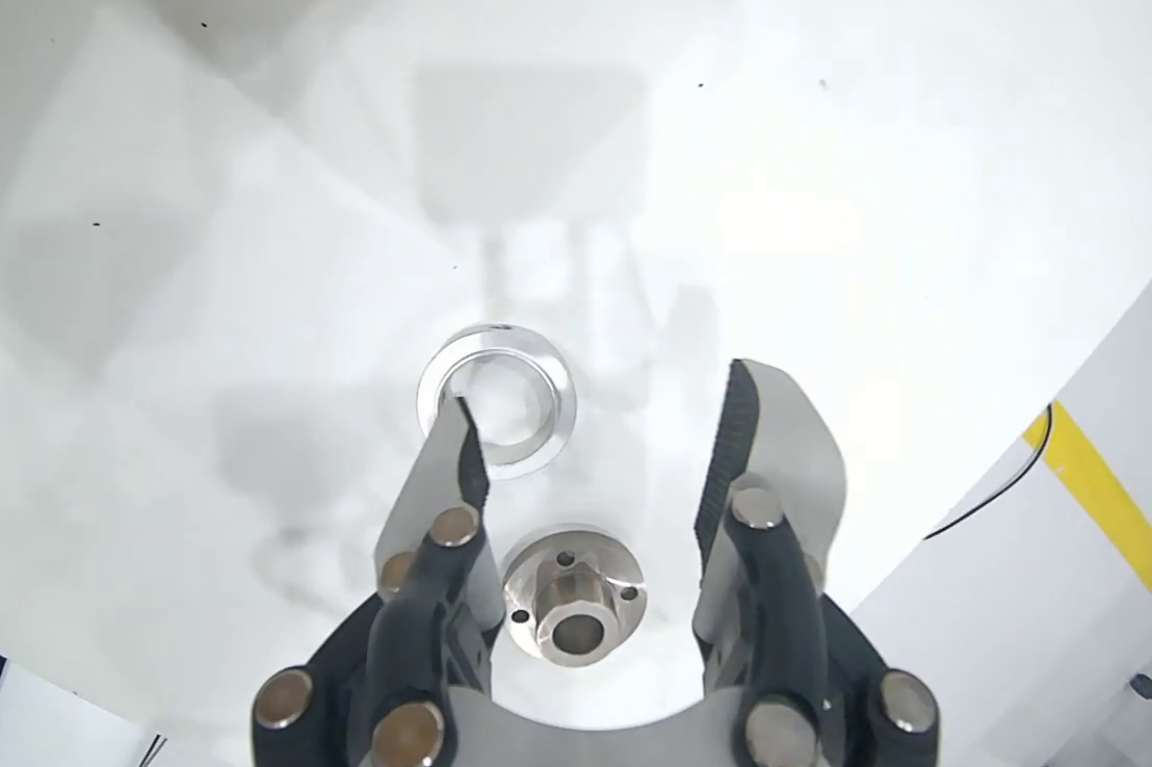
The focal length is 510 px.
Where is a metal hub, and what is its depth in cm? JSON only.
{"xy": [571, 600], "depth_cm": 17.1}
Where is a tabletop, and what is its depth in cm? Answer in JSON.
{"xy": [228, 86], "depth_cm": 13.1}
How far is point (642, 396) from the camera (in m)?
0.174
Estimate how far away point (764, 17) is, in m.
0.145
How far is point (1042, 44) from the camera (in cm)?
15.7
